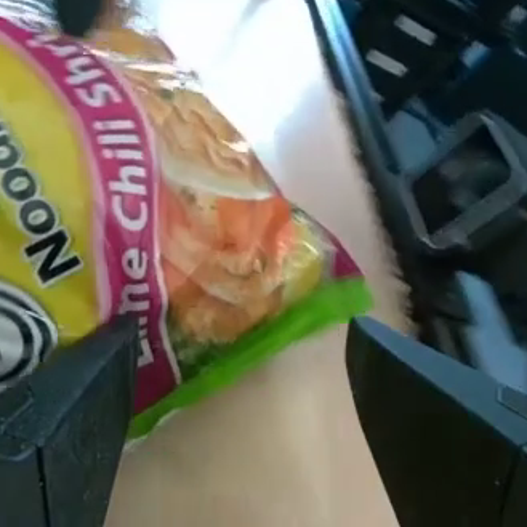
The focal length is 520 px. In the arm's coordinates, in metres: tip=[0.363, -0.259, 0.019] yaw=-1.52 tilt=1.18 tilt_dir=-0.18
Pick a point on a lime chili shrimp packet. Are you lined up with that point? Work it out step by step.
Lime chili shrimp packet: at (37, 193)
Where the gripper would land if it went straight down: (219, 354)
Error right in the image ≈ -0.048 m
Error up in the image ≈ 0.015 m
Image right, in the arm's axes = (cos(yaw), sin(yaw)) = (cos(-1.52), sin(-1.52)) = (0.051, -0.999)
Image up, in the arm's axes = (-sin(yaw), cos(yaw)) = (0.999, 0.051)
Move = error right · image right + error up · image up = -0.048 · (0.051, -0.999) + 0.015 · (0.999, 0.051) = (0.013, 0.049) m
Target = tip + move = (0.363, -0.259) + (0.013, 0.049) = (0.376, -0.210) m
Length of the move = √(0.013² + 0.049²) = 0.051 m
Lined up (within 0.02 m)? 0.051 ≥ 0.02, so no
